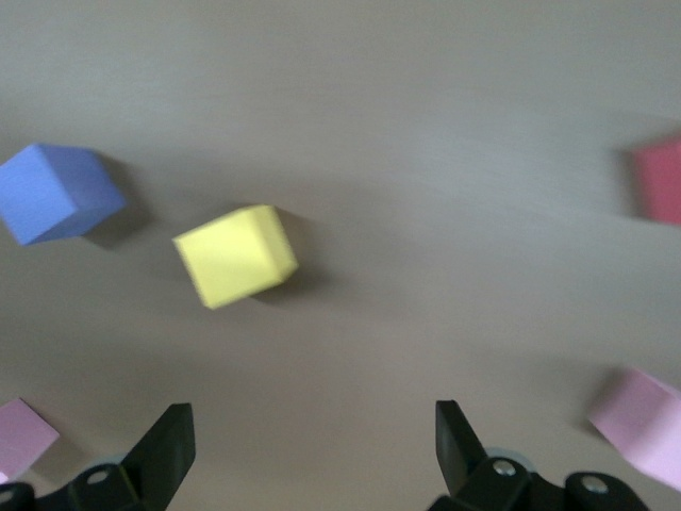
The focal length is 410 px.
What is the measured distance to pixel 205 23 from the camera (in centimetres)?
34.0

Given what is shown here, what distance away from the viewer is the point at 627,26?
0.311m

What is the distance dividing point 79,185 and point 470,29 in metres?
0.339

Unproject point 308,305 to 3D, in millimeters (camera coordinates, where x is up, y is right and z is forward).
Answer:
(-44, -32, 378)

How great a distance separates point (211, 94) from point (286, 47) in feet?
0.248

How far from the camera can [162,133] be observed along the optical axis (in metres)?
0.361

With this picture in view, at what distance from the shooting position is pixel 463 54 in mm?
326

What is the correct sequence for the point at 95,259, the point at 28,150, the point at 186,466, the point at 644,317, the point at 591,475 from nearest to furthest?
the point at 591,475 → the point at 186,466 → the point at 28,150 → the point at 644,317 → the point at 95,259

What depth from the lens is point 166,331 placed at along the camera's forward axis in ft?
1.300

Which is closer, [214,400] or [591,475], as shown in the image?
[591,475]

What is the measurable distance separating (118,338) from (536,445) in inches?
16.29

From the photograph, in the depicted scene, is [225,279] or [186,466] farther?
[225,279]

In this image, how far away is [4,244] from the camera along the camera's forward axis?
15.59 inches

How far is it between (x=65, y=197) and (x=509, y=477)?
35.1cm

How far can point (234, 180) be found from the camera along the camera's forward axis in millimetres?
363

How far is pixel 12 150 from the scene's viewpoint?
378mm

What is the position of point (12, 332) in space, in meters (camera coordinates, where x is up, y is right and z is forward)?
(-0.076, -0.334, 0.412)
